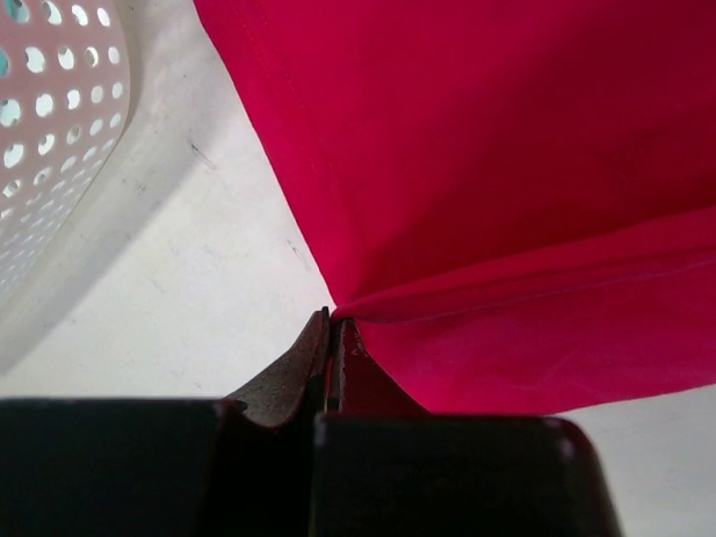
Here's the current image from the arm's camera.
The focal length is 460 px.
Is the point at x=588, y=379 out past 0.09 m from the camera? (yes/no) yes
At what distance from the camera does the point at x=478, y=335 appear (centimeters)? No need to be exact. 18 cm
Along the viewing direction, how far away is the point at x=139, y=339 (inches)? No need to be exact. 10 in
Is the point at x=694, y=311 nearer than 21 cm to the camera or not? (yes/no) yes
